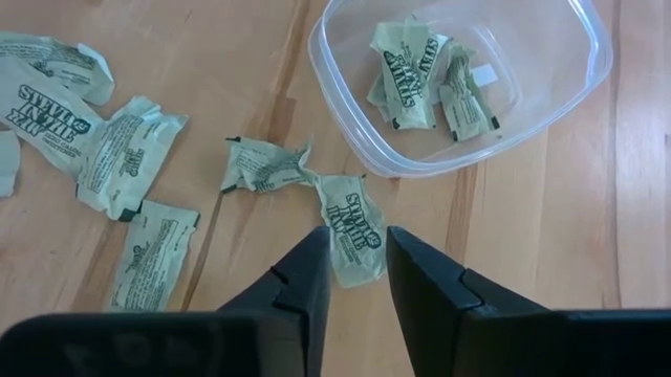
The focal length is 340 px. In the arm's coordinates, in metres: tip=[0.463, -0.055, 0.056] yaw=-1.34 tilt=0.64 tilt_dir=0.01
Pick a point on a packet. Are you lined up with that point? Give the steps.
Packet: at (352, 236)
Spot straight below the gripper: (336, 256)
Error right in the image ≈ 0.007 m
Error up in the image ≈ 0.010 m
Image right, in the arm's axes = (cos(yaw), sin(yaw)) = (cos(-1.34), sin(-1.34)) = (0.229, -0.973)
Image up, in the arm's axes = (-sin(yaw), cos(yaw)) = (0.973, 0.229)
Move = error right * image right + error up * image up = 0.007 * (0.229, -0.973) + 0.010 * (0.973, 0.229) = (0.011, -0.005) m
Target = tip + move = (0.463, -0.055) + (0.011, -0.005) = (0.474, -0.060) m
Distance to move = sqrt(0.011^2 + (-0.005)^2) = 0.012 m
Lined up (within 0.02 m)? 0.012 < 0.02, so yes
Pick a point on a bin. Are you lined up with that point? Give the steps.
Bin: at (545, 79)
Spot straight below the gripper: (336, 256)
Error right in the image ≈ 0.135 m
Error up in the image ≈ 0.112 m
Image right, in the arm's axes = (cos(yaw), sin(yaw)) = (cos(-1.34), sin(-1.34)) = (0.229, -0.973)
Image up, in the arm's axes = (-sin(yaw), cos(yaw)) = (0.973, 0.229)
Move = error right * image right + error up * image up = 0.135 * (0.229, -0.973) + 0.112 * (0.973, 0.229) = (0.140, -0.106) m
Target = tip + move = (0.463, -0.055) + (0.140, -0.106) = (0.603, -0.161) m
Distance to move = sqrt(0.140^2 + (-0.106)^2) = 0.176 m
Lined up (within 0.02 m)? 0.176 >= 0.02, so no
